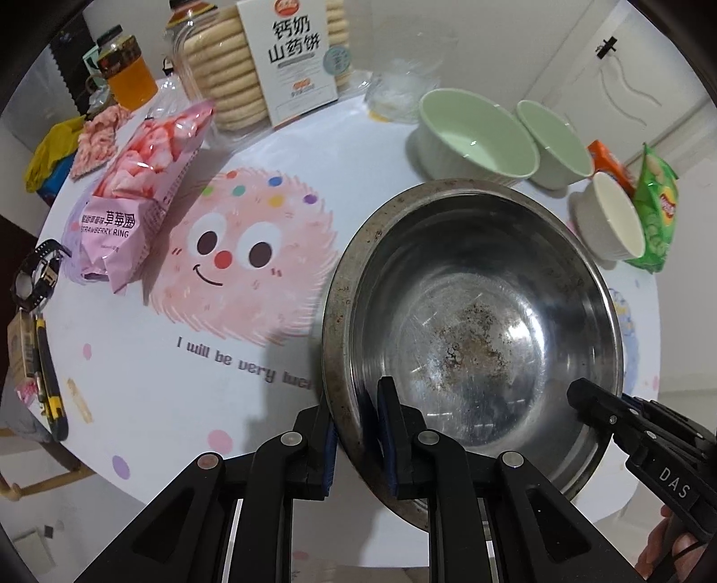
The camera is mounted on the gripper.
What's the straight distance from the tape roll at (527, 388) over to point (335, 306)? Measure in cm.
This image doesn't seem to have a tape roll in it.

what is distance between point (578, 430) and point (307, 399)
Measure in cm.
roughly 18.8cm

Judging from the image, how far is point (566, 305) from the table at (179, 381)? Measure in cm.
Just about 28.9cm.

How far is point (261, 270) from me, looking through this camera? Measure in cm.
19.8cm from the camera.

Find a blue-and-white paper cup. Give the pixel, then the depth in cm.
I can't find the blue-and-white paper cup in this picture.

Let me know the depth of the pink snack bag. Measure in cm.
Its depth is about 13.7cm.

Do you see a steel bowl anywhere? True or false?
true

